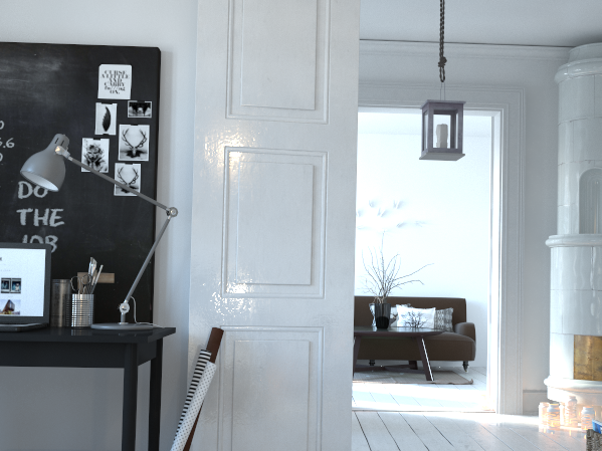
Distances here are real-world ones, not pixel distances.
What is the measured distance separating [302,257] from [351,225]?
0.24 metres

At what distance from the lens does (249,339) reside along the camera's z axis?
358cm

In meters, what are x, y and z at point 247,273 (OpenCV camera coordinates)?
(-0.21, 0.19, 3.58)

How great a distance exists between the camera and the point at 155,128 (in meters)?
3.71

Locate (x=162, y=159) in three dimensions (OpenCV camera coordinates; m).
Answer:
(-0.58, -0.28, 3.76)

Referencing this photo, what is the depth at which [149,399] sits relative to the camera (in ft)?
11.5

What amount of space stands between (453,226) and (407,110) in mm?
4075

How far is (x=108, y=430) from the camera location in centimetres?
368

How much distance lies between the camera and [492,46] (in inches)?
266

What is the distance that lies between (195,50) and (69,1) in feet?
1.84

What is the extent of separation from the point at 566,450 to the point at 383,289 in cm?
439

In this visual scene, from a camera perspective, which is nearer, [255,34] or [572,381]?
[255,34]

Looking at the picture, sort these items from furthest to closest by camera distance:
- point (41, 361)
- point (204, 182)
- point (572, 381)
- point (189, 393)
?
point (572, 381) > point (204, 182) > point (189, 393) > point (41, 361)

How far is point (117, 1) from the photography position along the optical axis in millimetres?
3805

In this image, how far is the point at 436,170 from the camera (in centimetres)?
1081

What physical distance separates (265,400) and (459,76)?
4017 millimetres

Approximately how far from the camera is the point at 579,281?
6199mm

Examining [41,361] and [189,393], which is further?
[189,393]

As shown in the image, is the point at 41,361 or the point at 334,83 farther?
the point at 334,83

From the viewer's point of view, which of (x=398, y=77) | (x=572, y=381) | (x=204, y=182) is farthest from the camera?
(x=398, y=77)

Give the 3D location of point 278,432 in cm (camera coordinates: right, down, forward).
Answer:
(-9, 83, 356)

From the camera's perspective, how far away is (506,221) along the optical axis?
672cm

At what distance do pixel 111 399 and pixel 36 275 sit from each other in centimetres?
66
